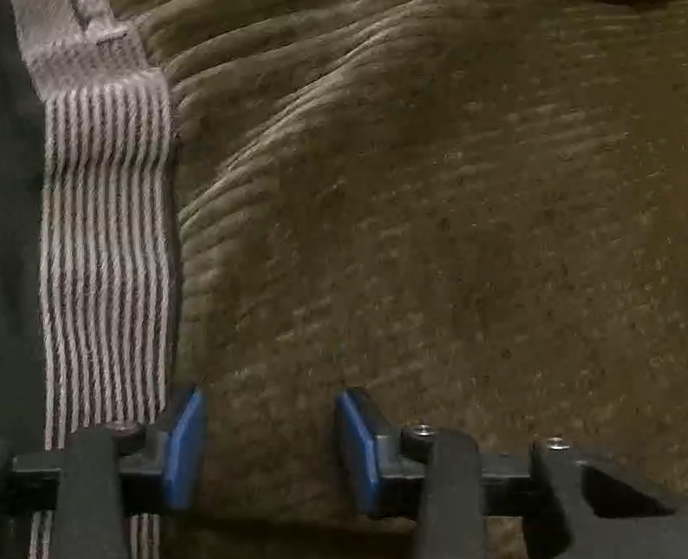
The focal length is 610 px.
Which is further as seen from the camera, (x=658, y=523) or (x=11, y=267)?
(x=11, y=267)

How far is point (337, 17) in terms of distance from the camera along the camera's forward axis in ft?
0.637

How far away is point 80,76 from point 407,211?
4.19 inches

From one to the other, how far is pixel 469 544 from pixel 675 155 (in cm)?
19.2

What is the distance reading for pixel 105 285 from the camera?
0.150m

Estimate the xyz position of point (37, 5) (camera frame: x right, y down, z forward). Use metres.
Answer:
(-0.101, -0.092, 0.171)

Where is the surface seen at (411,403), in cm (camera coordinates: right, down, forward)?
(1.8, 3.2, 15.7)

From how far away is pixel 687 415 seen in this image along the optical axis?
0.180 metres

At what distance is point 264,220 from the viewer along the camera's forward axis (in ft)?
0.534

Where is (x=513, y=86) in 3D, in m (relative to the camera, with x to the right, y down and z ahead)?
(0.059, -0.065, 0.196)

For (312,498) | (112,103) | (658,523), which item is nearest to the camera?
(658,523)

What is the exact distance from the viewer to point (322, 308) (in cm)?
16.3

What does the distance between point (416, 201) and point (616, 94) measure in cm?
9.9

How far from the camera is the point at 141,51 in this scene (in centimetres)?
17.6

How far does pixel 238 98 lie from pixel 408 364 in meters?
0.092

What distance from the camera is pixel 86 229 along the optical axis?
0.154 m

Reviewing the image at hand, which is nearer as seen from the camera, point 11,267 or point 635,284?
point 11,267

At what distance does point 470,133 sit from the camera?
18.7 cm

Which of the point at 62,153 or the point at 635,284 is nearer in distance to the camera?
the point at 62,153

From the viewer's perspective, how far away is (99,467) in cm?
8.6

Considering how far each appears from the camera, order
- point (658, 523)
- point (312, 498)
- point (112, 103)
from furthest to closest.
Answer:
point (112, 103) > point (312, 498) > point (658, 523)

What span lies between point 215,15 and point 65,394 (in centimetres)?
12.9

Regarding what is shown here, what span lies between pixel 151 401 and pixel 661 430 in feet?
0.507
